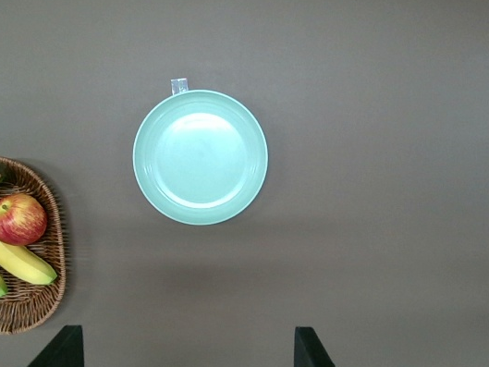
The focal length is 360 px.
what depth is the plate at pixel (201, 148) at
Roughly is fine.
=> 542 millimeters
In gripper coordinates, how is the red apple offset from the fingertips? Roughly is fine.
=> left by 261 millimeters / up by 6 millimeters / forward by 333 millimeters
on the wrist cam picture how far up or down is the plate at pixel (201, 148) from where the fingers aim
Roughly is fine.
=> up by 105 millimeters
